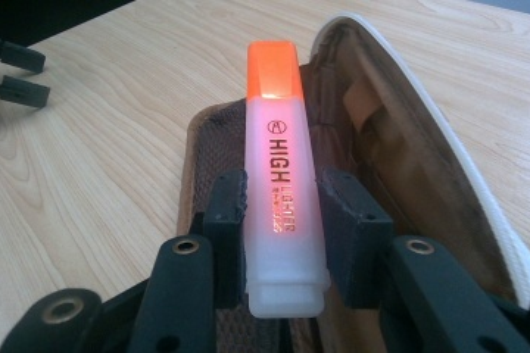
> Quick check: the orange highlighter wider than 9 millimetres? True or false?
True.
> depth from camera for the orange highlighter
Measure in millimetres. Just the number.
78
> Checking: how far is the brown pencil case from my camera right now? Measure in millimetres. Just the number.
142
